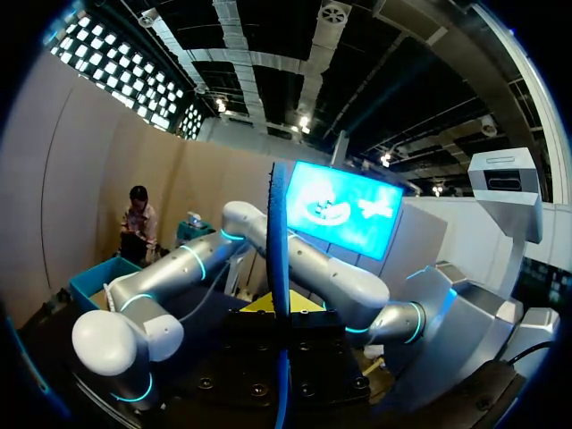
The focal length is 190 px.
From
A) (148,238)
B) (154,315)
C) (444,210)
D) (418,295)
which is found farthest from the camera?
(444,210)

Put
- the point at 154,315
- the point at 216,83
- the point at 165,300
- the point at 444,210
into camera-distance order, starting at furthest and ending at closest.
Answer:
the point at 216,83 > the point at 444,210 > the point at 165,300 > the point at 154,315

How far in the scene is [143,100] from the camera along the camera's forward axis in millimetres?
3422

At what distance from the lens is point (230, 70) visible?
427.1 centimetres

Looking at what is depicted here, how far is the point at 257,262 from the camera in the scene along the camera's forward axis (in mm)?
2351

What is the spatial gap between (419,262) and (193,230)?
284.5 cm

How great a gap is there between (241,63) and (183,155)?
10.885ft

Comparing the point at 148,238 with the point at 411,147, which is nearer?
the point at 148,238

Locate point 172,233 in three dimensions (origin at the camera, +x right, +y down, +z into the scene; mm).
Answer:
(-1708, 224, 2506)

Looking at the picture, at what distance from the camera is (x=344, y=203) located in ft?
5.288

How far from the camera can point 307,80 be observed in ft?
12.675

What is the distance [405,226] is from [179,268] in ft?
8.115

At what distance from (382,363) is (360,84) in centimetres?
572.1

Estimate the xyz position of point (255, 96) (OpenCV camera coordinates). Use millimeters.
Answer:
(-952, -3982, 5145)

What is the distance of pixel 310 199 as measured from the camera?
5.699 ft

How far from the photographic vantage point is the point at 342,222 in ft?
5.310

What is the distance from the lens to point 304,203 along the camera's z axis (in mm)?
1760

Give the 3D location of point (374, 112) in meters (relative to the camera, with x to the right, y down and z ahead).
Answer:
(2.617, -3.096, 4.390)

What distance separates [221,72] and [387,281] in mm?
6823

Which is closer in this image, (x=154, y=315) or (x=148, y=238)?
(x=154, y=315)

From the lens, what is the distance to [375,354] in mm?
1655

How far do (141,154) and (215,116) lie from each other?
6.385 metres

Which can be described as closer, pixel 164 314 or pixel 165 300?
pixel 164 314
